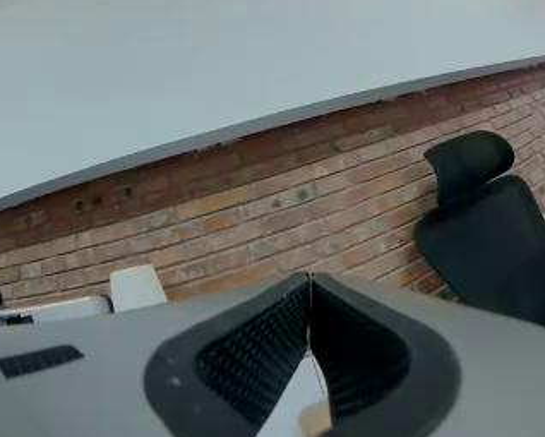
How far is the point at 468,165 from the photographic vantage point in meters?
0.611

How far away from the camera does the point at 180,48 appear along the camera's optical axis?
0.711m

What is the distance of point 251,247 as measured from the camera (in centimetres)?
79.1

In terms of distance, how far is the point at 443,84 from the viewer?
0.837 m

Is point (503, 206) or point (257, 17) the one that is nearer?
point (503, 206)

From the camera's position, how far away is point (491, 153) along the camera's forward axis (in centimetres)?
60.8

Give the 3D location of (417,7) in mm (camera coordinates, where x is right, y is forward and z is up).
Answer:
(592, 729, 847)

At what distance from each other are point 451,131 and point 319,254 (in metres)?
0.697

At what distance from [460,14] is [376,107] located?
66.1cm

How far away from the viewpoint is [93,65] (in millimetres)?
703

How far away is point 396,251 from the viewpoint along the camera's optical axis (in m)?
0.779

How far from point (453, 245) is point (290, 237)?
475 mm

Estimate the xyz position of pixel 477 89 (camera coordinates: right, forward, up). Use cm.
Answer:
(90.9, 83.4, 52.7)

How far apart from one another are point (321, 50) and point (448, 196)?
60.5cm

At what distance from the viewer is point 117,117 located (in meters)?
0.687

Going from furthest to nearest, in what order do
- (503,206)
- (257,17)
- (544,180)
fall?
(544,180) > (257,17) > (503,206)

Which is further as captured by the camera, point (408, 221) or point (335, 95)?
point (408, 221)

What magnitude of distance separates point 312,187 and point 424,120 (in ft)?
1.686

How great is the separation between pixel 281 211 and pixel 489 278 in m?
0.644

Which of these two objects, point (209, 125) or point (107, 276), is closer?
point (209, 125)

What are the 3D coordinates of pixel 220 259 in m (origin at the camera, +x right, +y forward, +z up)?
(-0.154, 0.789, -0.123)

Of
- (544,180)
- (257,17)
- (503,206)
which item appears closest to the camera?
(503,206)

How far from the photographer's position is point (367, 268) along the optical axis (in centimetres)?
77.7
